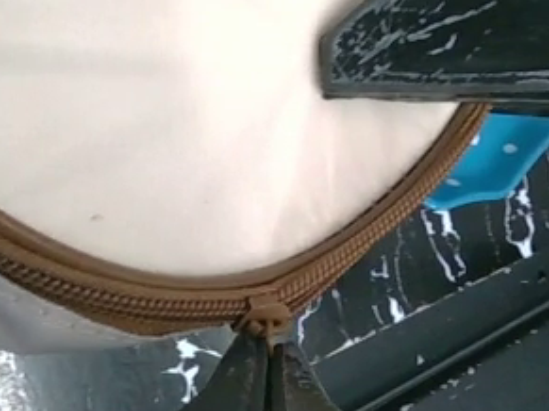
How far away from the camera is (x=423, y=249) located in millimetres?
371

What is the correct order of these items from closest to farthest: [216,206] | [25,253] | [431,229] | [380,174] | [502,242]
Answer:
[25,253] < [216,206] < [380,174] < [431,229] < [502,242]

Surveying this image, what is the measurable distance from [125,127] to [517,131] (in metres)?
0.31

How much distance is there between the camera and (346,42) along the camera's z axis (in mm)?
147

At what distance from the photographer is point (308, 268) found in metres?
0.13

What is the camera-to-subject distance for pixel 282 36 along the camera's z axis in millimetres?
138

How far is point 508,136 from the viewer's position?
1.278 feet

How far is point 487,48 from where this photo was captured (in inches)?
5.96

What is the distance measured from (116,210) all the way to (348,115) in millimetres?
53

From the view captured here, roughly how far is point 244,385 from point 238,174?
0.04m

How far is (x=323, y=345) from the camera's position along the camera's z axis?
13.17 inches

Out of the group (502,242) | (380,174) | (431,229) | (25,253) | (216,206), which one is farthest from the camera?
(502,242)

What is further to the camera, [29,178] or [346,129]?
[346,129]

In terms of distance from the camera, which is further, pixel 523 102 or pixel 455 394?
pixel 455 394

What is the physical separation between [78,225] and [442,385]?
30.2 cm

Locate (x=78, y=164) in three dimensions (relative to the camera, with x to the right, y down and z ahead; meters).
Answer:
(-0.030, -0.006, 0.115)

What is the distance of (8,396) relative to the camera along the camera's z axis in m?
0.26

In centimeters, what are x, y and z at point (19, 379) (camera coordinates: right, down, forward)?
(-9.0, 6.2, 25.7)

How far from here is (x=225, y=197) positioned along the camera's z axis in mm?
129

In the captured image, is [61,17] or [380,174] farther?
[380,174]

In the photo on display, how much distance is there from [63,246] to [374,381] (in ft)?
0.90

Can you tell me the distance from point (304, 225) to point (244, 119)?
0.89 inches

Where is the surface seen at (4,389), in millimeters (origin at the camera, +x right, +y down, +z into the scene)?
(-95, 65, 254)
